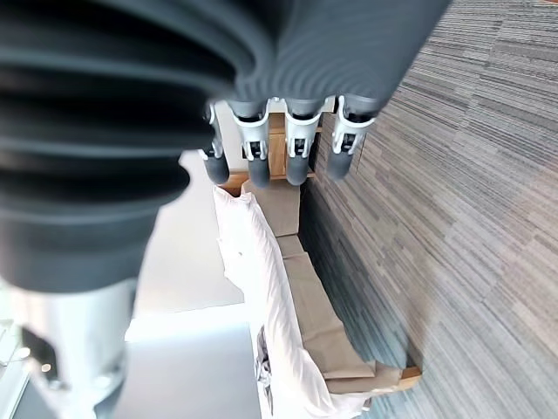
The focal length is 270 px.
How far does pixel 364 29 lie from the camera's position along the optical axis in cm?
6.5

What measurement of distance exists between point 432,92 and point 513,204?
1.283ft

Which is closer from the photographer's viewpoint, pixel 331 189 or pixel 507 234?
pixel 507 234

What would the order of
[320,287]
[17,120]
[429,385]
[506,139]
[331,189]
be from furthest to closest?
[331,189] → [320,287] → [429,385] → [506,139] → [17,120]

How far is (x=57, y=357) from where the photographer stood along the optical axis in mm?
91

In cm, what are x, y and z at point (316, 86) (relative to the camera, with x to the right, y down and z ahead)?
(1.5, -4.1, 8.1)

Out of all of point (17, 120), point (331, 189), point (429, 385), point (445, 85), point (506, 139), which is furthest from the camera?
point (331, 189)

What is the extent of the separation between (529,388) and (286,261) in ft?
3.00

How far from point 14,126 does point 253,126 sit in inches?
4.05

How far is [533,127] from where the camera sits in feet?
1.75

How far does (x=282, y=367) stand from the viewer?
97.3 cm

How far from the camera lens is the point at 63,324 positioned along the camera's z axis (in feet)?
0.26

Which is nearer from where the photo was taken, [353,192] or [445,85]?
[445,85]

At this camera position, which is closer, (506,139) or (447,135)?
(506,139)

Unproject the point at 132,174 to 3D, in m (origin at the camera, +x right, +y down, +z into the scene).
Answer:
(-0.031, -0.011, 0.063)

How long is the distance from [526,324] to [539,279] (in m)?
0.11

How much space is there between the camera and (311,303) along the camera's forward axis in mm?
1162

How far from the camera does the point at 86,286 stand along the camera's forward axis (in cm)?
7.1

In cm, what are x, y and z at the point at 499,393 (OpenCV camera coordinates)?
(57.8, 41.9, 66.2)

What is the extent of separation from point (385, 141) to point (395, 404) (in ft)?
3.51

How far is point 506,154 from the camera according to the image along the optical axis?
23.49 inches

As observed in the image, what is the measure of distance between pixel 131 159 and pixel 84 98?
0.01 m

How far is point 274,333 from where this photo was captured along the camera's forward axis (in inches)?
42.06
